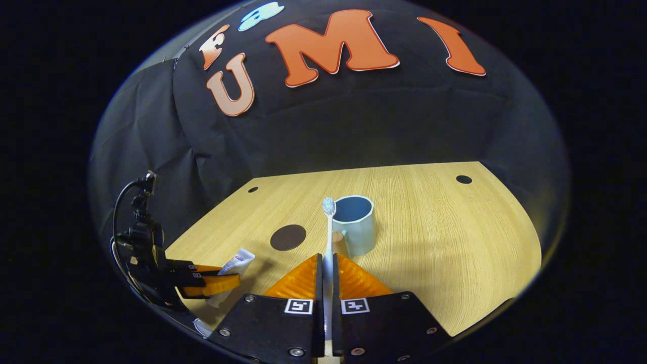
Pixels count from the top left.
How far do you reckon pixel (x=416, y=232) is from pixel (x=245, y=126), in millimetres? about 734 mm
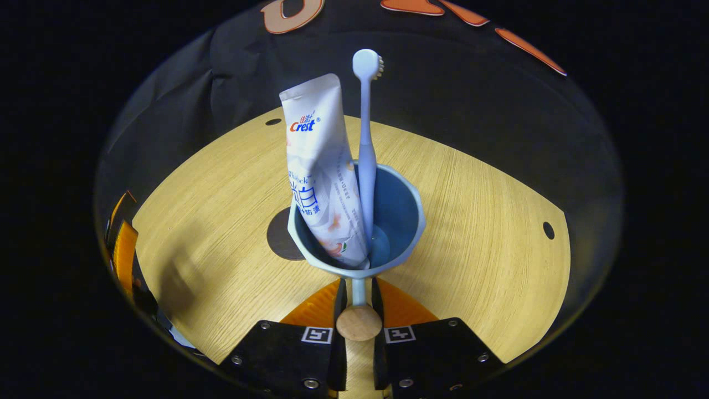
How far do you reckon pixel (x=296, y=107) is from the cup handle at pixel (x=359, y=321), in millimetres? about 128 mm
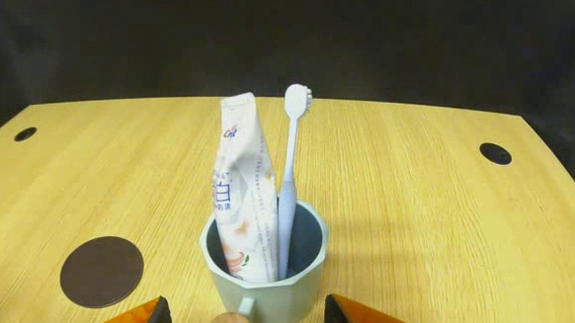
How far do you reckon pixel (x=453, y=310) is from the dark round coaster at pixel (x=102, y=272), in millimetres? about 330 mm
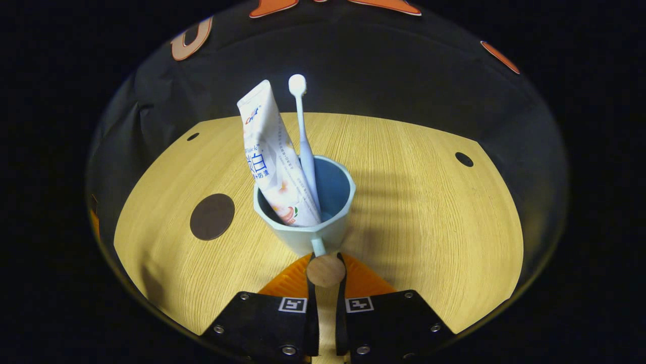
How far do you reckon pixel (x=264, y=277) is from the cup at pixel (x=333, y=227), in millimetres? about 127 mm
